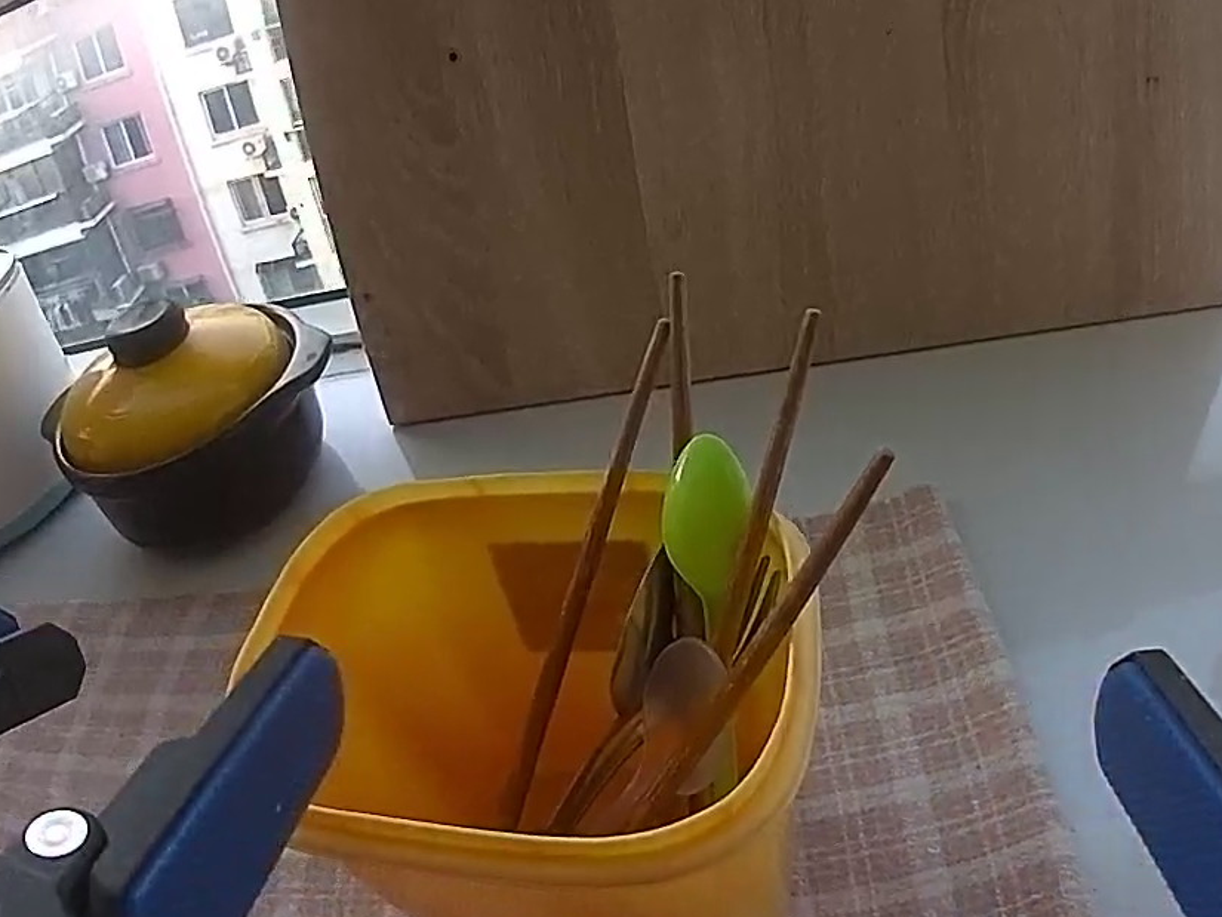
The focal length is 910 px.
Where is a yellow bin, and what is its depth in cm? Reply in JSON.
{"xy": [436, 588], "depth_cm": 27.1}
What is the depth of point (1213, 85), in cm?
46.1
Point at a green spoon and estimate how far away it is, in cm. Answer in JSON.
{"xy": [707, 501], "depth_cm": 23.2}
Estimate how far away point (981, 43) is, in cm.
44.5
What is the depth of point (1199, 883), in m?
0.076
